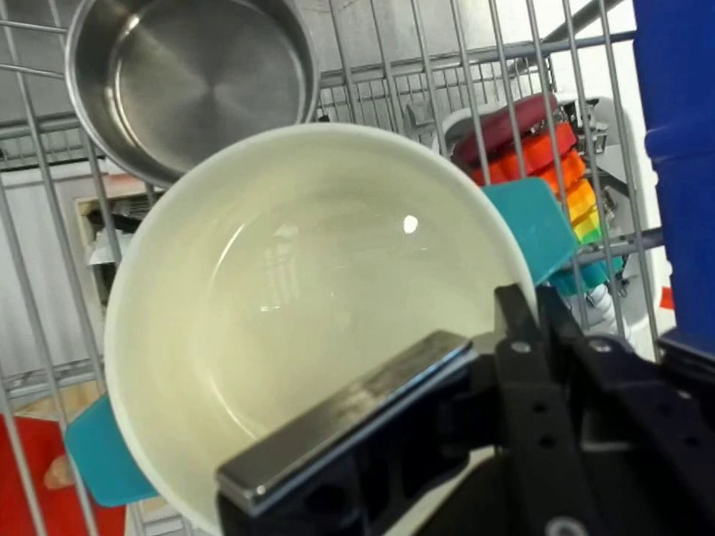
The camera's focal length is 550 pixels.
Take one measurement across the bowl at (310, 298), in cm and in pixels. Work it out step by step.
Physical size ~ 12.4 cm
Edges: (115, 410), (460, 172)
Size in the image = sqrt((460 - 115)**2 + (410 - 172)**2) = 419 px
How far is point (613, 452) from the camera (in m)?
0.10
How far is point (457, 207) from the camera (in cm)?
18.1
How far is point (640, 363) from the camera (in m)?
0.12
